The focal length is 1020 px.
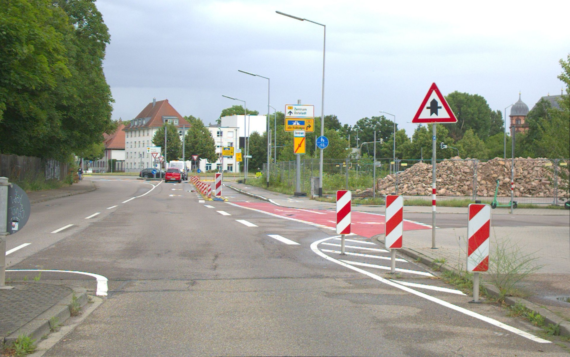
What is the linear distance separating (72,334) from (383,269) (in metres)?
7.09

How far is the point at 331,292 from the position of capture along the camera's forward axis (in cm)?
1237

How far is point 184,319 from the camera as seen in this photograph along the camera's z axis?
1013cm

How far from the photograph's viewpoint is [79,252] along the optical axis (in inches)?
693

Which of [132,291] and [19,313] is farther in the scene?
[132,291]

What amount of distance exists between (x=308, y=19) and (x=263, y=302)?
37811 mm

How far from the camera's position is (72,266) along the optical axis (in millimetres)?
15358

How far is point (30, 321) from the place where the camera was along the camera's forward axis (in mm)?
9221

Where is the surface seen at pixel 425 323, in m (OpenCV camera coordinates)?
(1.40, 1.45, 9.98)

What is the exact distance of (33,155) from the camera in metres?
56.6

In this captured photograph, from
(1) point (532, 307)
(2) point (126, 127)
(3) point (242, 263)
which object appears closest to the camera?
(1) point (532, 307)

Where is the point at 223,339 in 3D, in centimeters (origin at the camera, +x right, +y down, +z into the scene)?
(-53, 143, 897)

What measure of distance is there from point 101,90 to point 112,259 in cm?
4607

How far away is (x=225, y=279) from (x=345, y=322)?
166 inches

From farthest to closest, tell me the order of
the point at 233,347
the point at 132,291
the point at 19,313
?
the point at 132,291 > the point at 19,313 > the point at 233,347

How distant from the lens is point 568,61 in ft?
141

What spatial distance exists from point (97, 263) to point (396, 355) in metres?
8.44

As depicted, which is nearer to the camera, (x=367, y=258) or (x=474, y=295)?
(x=474, y=295)

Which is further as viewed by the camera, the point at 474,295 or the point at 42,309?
the point at 474,295

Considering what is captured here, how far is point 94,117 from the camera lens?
200 feet

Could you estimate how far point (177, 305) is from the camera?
1122cm

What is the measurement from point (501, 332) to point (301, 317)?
6.65ft

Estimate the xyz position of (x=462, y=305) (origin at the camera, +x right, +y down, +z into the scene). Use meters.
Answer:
(2.02, 1.45, 11.39)
